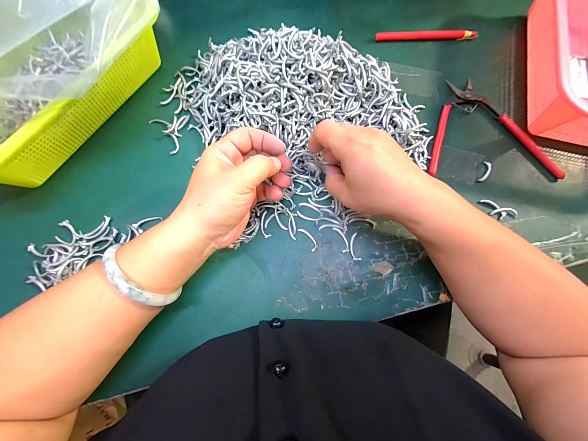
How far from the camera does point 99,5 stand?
227 mm

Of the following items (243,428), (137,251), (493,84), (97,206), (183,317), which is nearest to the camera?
(243,428)

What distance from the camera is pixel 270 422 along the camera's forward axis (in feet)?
0.479

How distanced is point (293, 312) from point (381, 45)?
0.371 meters

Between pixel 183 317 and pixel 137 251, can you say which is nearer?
pixel 137 251

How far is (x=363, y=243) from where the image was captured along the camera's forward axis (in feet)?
0.898

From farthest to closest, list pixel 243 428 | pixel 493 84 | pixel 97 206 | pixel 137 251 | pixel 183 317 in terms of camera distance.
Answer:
pixel 493 84, pixel 97 206, pixel 183 317, pixel 137 251, pixel 243 428

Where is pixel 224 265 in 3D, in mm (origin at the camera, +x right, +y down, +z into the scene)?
(-73, 47, 266)

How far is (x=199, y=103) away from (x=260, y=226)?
17.6cm

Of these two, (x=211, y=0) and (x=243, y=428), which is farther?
(x=211, y=0)

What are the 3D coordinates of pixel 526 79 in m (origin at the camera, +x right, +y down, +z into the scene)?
(0.300, -0.181, 0.325)

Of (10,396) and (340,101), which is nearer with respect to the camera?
(10,396)

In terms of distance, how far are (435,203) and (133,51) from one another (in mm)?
352

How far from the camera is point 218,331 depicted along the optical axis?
0.806ft

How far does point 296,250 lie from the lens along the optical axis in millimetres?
270

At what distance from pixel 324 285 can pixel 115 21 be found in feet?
1.091

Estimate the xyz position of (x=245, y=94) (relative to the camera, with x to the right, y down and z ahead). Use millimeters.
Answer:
(-54, -140, 279)

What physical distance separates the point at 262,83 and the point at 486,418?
0.333 meters

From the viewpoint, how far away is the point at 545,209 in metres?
0.287

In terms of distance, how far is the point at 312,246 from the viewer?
0.888 ft

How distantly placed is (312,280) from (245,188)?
0.123 metres

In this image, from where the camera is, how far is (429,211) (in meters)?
0.203

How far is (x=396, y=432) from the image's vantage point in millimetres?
145
